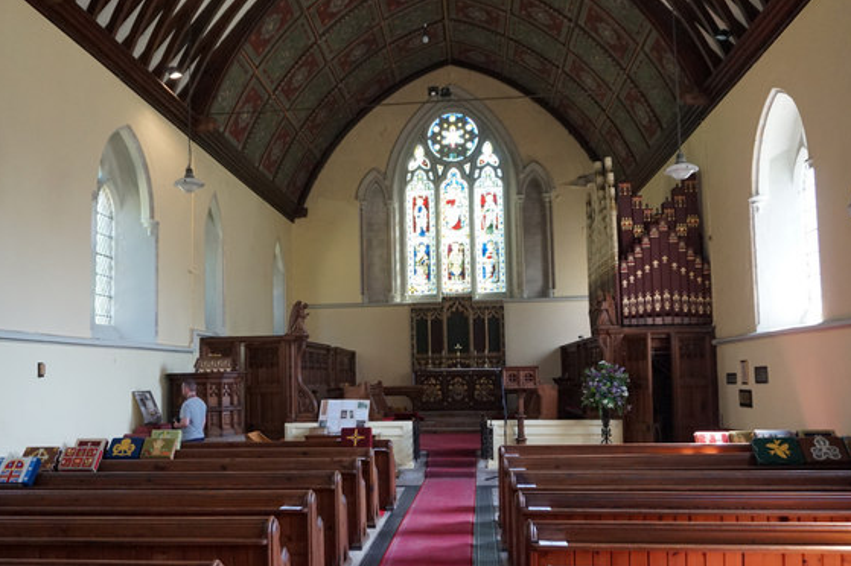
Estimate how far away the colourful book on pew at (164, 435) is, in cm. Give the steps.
Edge pixels: (150, 437), (181, 440)
True size ≈ 26.7 cm
Apparent size = √((181 − 150)² + (440 − 437)²) = 31 px
Focal length ≈ 750 px
Distance from the camera = focal length × true size ÷ apparent size = 750 × 26.7 ÷ 31 = 646.0 cm
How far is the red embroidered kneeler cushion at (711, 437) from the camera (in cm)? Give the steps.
Edge pixels: (693, 437), (728, 437)
True size ≈ 34.4 cm
Apparent size = 728 − 693 = 35 px
Distance from the camera = focal length × true size ÷ apparent size = 750 × 34.4 ÷ 35 = 737.1 cm
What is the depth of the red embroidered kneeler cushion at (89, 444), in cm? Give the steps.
Edge pixels: (76, 441), (107, 444)
True size ≈ 25.2 cm
Apparent size = √((107 − 76)² + (444 − 441)²) = 31 px
Distance from the camera = focal length × true size ÷ apparent size = 750 × 25.2 ÷ 31 = 609.7 cm
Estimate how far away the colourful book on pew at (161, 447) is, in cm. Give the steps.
Edge pixels: (142, 447), (176, 449)
True size ≈ 29.2 cm
Apparent size = √((176 − 142)² + (449 − 447)²) = 34 px
Distance from the camera = focal length × true size ÷ apparent size = 750 × 29.2 ÷ 34 = 644.1 cm
